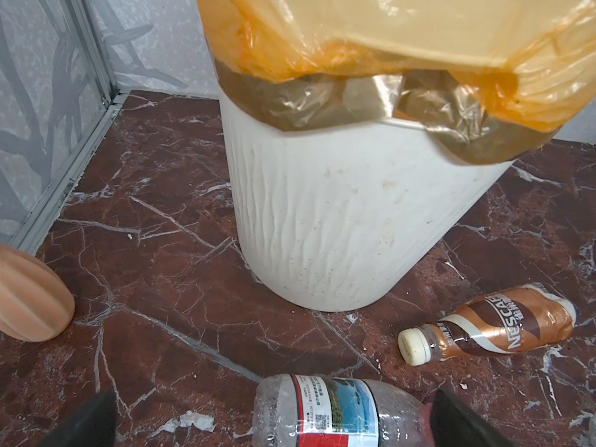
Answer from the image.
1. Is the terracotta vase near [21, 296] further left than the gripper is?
yes
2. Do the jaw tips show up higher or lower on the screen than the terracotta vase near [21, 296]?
lower
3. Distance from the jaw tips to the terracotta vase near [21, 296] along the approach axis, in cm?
15.0
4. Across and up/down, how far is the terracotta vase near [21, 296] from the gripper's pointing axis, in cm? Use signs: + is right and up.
[-20.3, -7.5]
